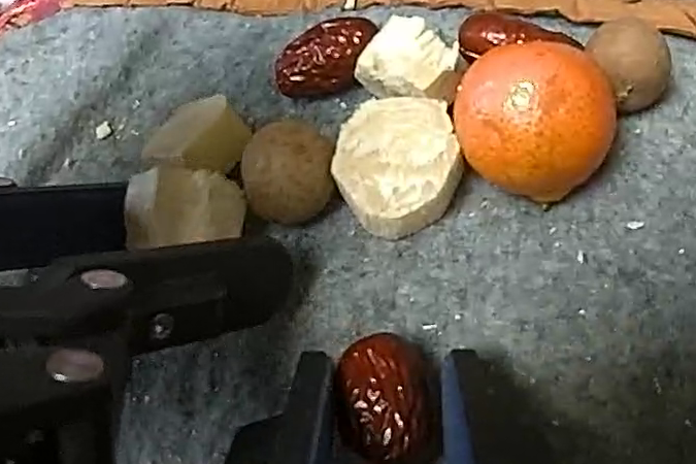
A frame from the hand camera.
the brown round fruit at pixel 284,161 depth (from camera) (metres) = 0.139
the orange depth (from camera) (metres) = 0.119
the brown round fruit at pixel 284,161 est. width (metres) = 0.020
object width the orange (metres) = 0.033
